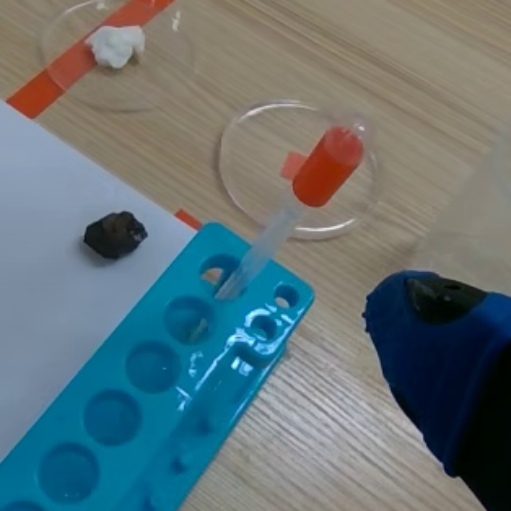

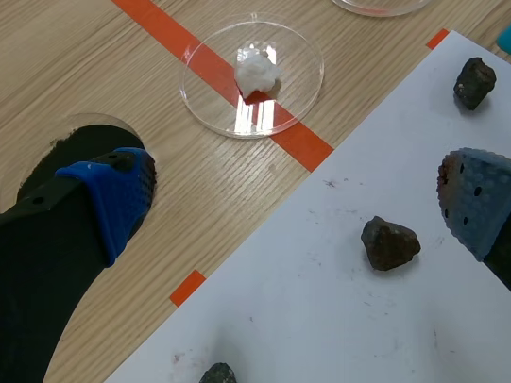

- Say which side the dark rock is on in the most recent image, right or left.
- Right
